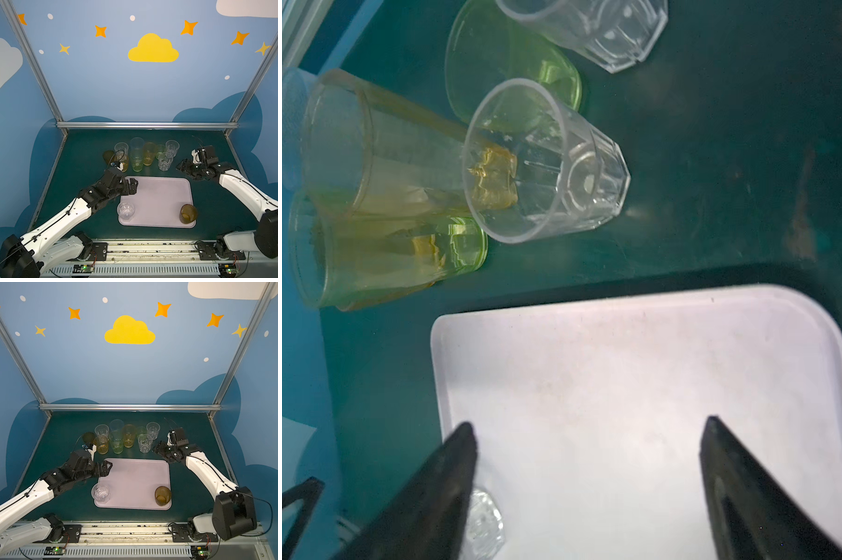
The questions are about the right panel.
i need the depth for the point at (415, 22)
[centimeters]
Answer:
37.1
Let me know whether the point at (512, 395) is farther from the camera than 80cm.
Answer:
nope
How far is the point at (816, 334) from where the picture was taken (centimeters)?
Answer:
16.5
Which one is farther, camera-wise: the point at (599, 406) or the point at (769, 329)?
Answer:
point at (599, 406)
Depth of the point at (686, 323) from the viewer (centimeters)?
Answer:
20.8
How far into the scene is the point at (832, 432), counting from the camera (centimeters)?
Answer:
16.6
